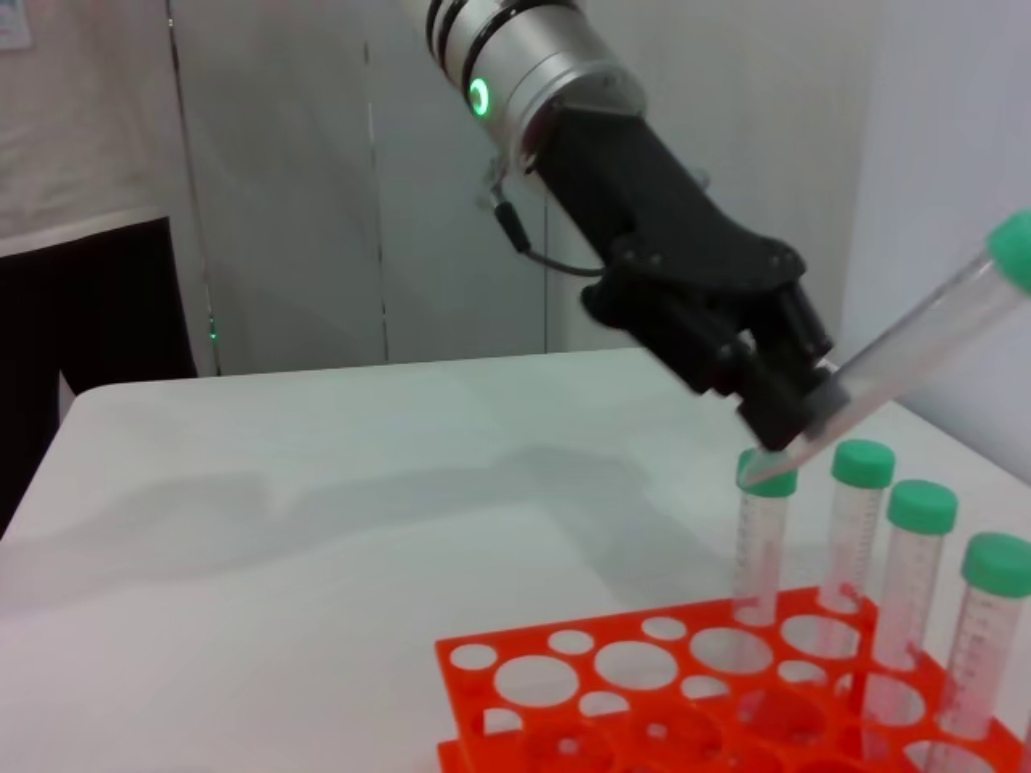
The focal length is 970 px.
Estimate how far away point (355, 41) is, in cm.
171.7
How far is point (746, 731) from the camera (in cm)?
33.2
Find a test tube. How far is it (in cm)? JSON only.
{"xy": [764, 503], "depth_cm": 35.1}
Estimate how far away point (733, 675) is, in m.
0.352
